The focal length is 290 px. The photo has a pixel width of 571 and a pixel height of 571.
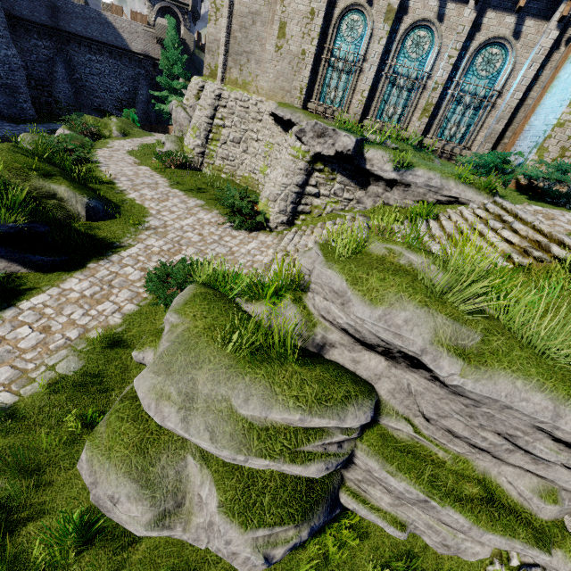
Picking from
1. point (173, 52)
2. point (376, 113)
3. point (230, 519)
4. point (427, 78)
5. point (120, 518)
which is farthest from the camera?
point (173, 52)

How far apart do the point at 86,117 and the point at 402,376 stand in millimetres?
29832

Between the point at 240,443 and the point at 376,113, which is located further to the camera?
the point at 376,113

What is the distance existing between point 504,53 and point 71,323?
1790 centimetres

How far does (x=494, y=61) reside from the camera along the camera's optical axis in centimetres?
1181

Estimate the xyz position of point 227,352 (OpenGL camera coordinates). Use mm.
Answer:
(-786, -906, -3838)

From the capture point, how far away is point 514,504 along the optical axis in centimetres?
386

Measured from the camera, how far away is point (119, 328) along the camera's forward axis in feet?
21.4

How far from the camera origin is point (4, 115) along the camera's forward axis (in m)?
27.0

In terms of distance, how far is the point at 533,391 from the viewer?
124 inches

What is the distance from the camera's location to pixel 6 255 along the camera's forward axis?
6965 millimetres

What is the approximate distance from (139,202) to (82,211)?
2.33 m

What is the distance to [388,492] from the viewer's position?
404 cm

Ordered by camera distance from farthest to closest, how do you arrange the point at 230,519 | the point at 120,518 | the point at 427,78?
the point at 427,78 > the point at 120,518 > the point at 230,519

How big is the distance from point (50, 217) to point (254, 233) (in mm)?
6476

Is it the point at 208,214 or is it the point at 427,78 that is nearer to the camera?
the point at 208,214

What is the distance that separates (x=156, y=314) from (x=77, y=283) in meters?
2.31

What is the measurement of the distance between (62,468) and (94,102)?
4272cm

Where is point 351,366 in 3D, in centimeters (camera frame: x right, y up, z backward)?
(104, -126, -447)

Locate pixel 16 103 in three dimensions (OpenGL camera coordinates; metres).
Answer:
(-25.97, 17.61, -27.56)

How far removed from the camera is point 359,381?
4.15m

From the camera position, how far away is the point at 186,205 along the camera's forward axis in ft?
39.4

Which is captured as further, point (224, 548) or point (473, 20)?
point (473, 20)
